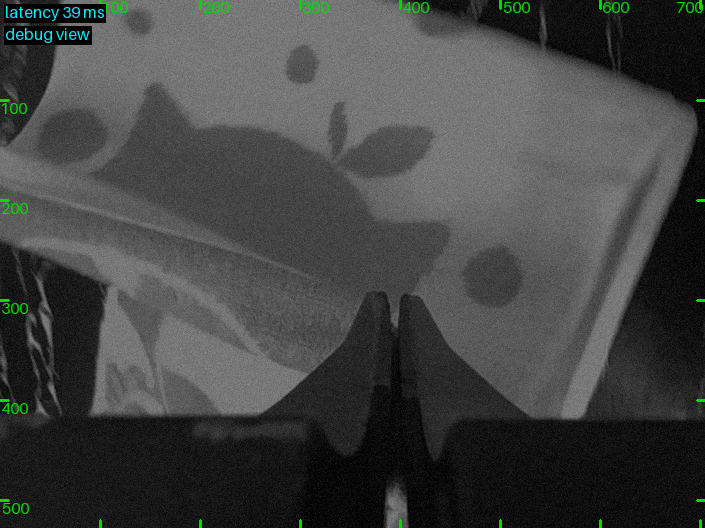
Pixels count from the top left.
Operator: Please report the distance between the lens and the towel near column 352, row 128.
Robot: Roughly 23.1 centimeters
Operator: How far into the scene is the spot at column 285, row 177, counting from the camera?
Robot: Roughly 23.5 centimeters
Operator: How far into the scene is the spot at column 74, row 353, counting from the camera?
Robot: Roughly 37.6 centimeters
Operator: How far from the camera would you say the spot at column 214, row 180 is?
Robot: Roughly 24.4 centimeters
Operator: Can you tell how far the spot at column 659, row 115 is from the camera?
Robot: Roughly 18.7 centimeters
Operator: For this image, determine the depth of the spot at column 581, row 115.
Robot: Roughly 18.9 centimeters
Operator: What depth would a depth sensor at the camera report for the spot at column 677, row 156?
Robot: Roughly 18.6 centimeters
